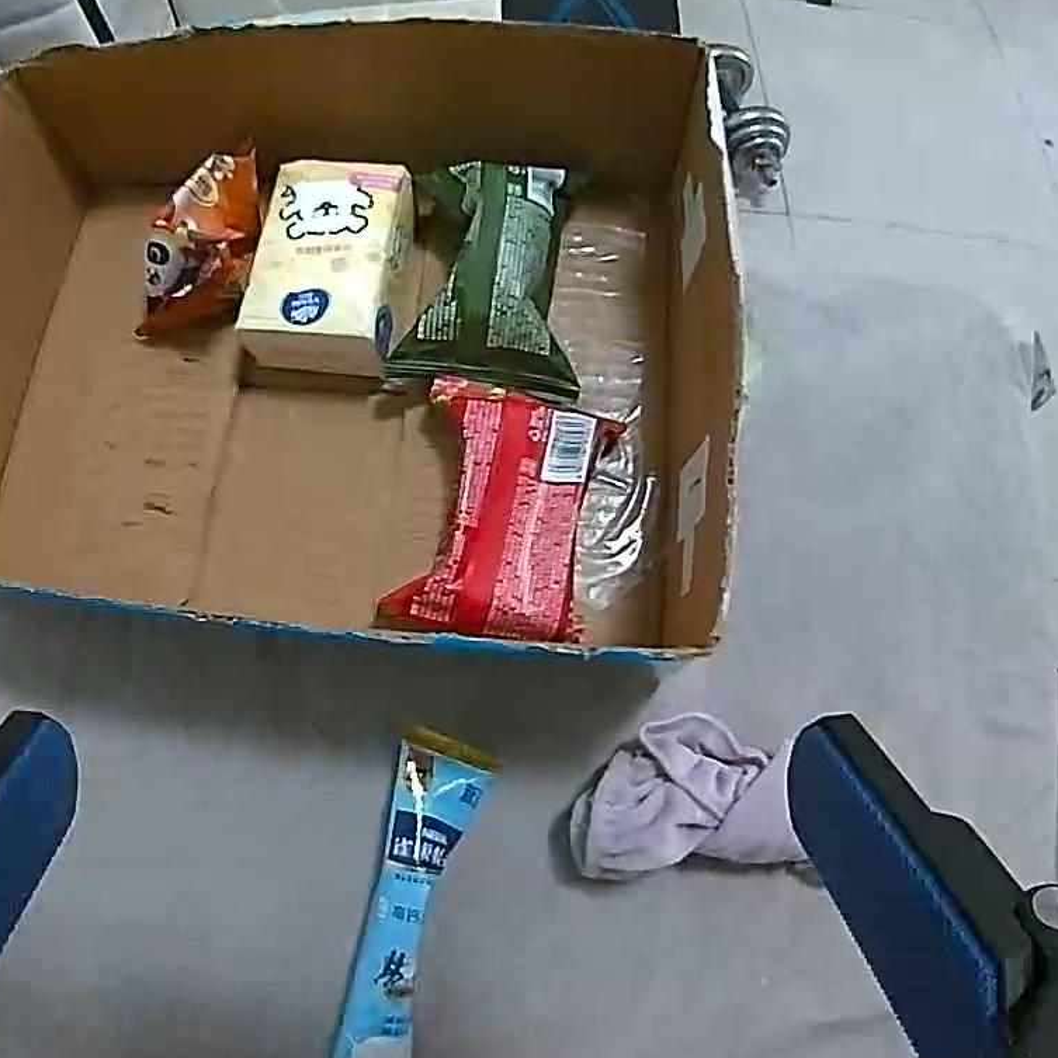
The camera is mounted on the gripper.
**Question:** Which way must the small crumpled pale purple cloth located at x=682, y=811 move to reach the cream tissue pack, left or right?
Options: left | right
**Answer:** left

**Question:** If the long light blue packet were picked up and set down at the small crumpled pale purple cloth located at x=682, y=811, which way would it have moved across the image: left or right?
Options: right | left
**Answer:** right

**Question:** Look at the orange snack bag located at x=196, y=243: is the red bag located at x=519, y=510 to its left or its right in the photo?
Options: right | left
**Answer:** right

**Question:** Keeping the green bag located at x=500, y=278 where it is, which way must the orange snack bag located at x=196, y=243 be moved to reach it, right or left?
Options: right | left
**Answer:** right

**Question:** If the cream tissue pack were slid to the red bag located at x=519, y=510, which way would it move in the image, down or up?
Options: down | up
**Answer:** down

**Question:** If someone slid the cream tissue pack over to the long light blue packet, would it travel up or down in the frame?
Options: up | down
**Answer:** down

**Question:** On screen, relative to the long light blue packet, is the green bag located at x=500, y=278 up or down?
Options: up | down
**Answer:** up

